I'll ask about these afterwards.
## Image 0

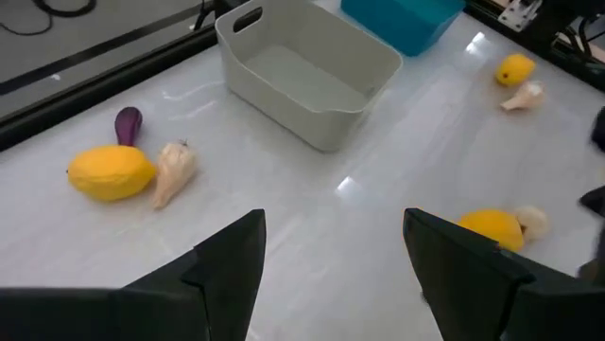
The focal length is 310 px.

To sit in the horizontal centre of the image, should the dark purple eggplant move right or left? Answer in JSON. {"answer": "right"}
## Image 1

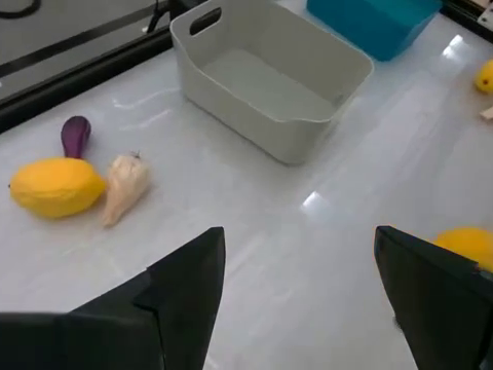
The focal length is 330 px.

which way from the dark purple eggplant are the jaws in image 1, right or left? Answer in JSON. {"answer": "right"}
